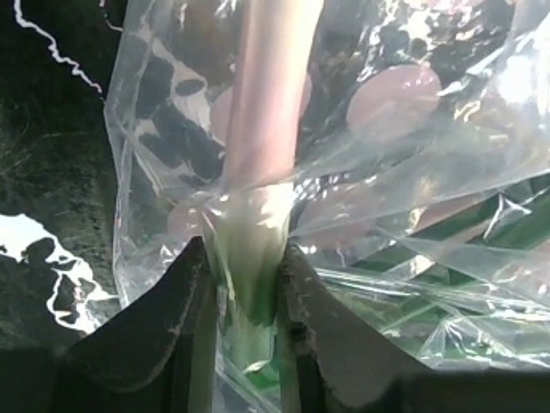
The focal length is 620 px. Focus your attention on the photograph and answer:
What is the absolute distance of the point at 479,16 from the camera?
17.4 cm

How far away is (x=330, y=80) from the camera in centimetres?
17.2

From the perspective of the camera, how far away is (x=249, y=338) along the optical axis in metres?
0.142

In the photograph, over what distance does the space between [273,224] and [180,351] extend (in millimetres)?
46

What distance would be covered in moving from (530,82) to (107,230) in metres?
0.134

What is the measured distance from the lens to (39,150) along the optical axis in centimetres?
15.3

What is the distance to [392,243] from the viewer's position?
20.3 centimetres

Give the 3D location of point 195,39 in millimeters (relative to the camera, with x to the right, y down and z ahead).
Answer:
(-20, -42, 153)

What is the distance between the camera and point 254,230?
12.6 centimetres

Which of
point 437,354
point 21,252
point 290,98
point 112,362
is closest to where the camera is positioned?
point 112,362

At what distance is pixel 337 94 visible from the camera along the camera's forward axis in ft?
0.574

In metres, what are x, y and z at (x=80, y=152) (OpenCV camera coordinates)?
(-0.050, -0.014, 0.157)

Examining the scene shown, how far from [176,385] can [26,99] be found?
94mm

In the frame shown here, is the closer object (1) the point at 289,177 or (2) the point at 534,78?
(1) the point at 289,177

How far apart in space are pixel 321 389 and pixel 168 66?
10.9 centimetres

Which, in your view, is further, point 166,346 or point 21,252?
point 21,252

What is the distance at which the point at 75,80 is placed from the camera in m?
0.146
